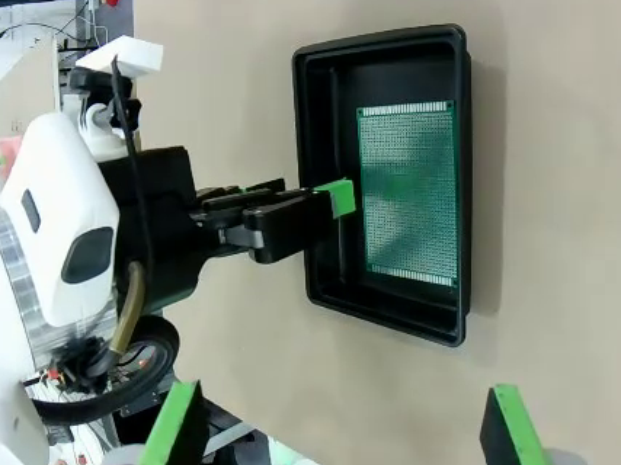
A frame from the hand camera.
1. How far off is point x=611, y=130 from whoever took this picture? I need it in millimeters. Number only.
238
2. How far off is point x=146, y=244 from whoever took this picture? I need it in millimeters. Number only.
237
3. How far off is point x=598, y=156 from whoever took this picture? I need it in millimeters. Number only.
246
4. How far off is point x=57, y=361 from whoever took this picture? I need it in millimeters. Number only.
225
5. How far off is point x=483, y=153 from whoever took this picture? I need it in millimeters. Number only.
298
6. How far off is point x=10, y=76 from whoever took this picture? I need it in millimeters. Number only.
1719
